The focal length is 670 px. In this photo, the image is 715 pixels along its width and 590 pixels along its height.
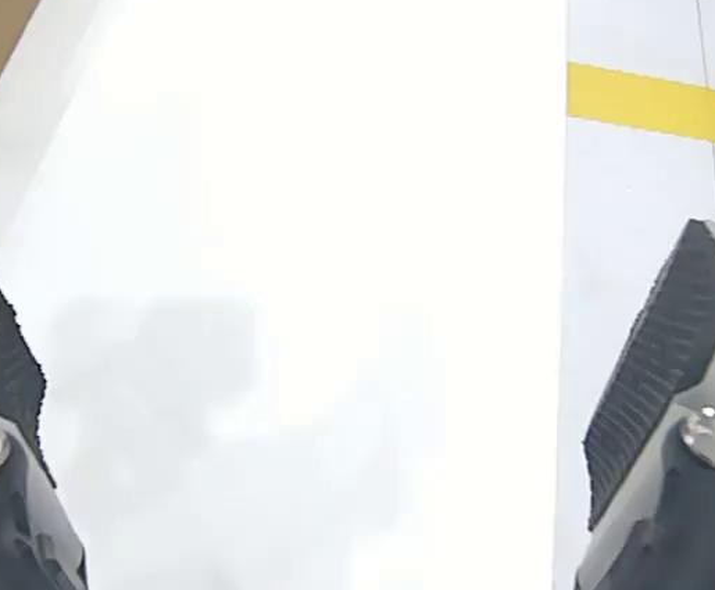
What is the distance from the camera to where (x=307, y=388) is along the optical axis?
0.234 metres

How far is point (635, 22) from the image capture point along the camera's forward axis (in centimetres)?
85.6

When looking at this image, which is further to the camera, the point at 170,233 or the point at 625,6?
the point at 625,6

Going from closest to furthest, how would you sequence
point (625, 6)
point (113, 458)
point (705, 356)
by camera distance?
point (705, 356)
point (113, 458)
point (625, 6)

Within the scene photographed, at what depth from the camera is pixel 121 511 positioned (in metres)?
0.221

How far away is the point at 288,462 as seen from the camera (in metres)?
0.229

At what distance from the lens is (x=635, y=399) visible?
0.095 metres

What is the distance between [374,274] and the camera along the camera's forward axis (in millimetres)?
243

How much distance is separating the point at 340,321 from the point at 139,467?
7.9cm

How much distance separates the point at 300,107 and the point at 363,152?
0.030 metres

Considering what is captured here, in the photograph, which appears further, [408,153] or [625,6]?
[625,6]

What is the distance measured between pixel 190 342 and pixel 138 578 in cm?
7.2

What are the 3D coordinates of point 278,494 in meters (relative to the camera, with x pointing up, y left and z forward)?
(-0.065, 0.025, 0.227)

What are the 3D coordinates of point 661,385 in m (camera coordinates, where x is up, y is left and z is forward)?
(-0.012, -0.040, 0.090)

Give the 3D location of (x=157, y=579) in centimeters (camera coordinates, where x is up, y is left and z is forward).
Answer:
(-8.7, 6.1, 21.9)

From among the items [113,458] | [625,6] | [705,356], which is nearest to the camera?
[705,356]

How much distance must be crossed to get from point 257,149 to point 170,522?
129mm

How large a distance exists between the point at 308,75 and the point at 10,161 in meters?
0.115

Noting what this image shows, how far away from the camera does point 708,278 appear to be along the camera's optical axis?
9.1 cm

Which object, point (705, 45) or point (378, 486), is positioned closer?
point (378, 486)

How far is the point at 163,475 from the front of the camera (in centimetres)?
22.4

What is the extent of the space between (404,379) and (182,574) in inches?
3.58

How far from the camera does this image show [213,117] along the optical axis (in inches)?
9.86
